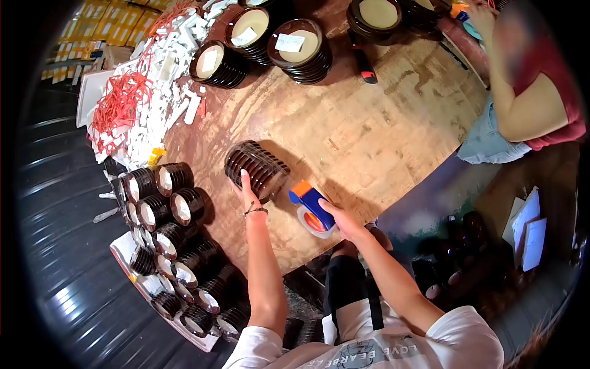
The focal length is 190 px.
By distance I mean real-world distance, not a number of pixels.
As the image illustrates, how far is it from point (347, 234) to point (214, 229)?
628mm

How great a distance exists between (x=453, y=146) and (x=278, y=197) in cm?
64.4

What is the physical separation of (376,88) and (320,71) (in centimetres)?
18.9

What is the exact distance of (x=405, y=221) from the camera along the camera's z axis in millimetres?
1259

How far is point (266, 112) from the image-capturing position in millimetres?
606

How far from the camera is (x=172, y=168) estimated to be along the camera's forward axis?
646 mm

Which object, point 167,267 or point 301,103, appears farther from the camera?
point 167,267

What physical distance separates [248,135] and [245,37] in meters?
0.347

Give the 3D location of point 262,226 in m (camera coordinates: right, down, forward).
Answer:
(-0.110, 0.107, 0.483)

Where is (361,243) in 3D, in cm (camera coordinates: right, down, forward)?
(14.4, 14.6, 45.0)

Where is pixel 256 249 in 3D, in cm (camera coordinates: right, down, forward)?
(-12.0, 15.8, 44.5)

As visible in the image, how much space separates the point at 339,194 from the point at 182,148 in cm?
71.5

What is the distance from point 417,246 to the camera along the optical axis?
1.287 m

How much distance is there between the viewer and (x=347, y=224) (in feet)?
1.517

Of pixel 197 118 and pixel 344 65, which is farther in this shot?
pixel 197 118

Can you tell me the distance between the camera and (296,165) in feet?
2.042

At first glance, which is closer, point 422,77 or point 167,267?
point 422,77

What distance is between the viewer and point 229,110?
63.4 centimetres

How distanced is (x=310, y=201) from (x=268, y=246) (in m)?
0.159

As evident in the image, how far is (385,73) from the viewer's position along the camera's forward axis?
480 millimetres

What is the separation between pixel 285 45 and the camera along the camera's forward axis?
377mm
